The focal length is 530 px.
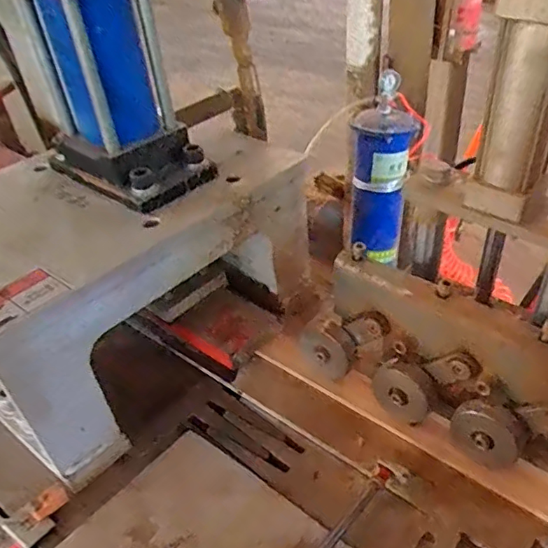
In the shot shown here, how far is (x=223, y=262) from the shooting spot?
0.770 m

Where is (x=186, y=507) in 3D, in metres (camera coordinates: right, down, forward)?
(-0.093, 0.253, 0.575)

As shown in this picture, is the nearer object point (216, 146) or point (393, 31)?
point (216, 146)

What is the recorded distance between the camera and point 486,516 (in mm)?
516

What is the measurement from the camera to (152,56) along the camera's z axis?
1.995 ft

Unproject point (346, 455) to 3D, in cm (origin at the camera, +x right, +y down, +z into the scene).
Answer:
(8.5, 21.1, 60.1)

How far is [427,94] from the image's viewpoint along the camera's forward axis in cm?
154.1

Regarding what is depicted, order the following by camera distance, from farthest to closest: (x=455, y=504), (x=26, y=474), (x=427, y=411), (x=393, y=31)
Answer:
(x=393, y=31), (x=26, y=474), (x=427, y=411), (x=455, y=504)

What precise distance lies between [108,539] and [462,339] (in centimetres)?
41.5

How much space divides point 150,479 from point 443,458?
0.329m

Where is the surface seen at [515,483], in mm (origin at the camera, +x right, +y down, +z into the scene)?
(249, 217, 516)

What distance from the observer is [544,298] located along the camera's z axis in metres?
0.509

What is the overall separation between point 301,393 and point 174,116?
0.367 meters

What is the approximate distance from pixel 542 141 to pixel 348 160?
1.402 m

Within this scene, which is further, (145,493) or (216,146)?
(216,146)

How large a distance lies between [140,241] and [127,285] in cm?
6.4

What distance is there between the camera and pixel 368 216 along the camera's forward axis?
1.625 m

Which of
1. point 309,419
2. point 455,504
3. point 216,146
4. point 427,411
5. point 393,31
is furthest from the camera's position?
point 393,31

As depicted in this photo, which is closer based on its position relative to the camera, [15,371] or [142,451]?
[15,371]

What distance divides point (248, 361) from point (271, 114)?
226.5 cm

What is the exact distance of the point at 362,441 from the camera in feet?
1.983

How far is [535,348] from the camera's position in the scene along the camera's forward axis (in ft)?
1.588

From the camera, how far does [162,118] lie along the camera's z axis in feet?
2.130
